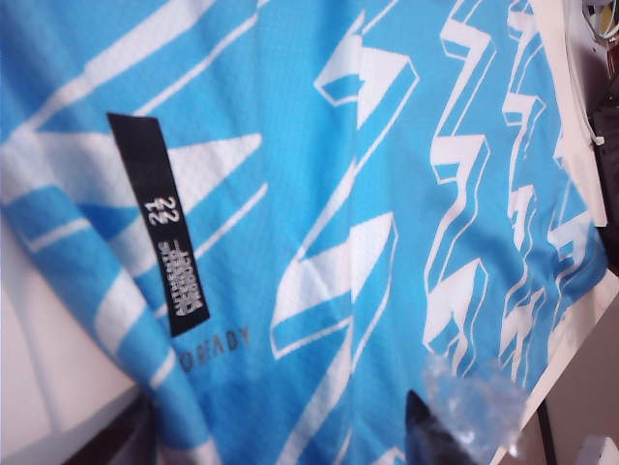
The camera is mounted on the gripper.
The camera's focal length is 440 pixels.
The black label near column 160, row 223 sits 5 cm from the gripper's fingertips.
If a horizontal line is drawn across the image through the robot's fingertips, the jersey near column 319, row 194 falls above it.
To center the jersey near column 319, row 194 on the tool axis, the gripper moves 1 cm to the right and 3 cm up.
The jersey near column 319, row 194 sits 6 cm from the gripper's fingertips.
